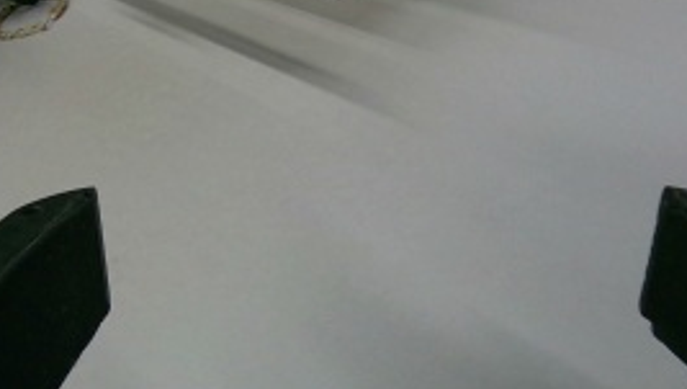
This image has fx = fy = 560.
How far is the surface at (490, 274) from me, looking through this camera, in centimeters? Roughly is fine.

approximately 15 cm

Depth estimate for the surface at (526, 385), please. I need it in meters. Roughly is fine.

approximately 0.13 m

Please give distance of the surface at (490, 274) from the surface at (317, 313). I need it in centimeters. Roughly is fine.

approximately 5 cm

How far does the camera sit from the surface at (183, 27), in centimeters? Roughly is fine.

approximately 26 cm

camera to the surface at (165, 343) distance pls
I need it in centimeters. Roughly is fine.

approximately 15 cm

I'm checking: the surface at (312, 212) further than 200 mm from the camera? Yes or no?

no

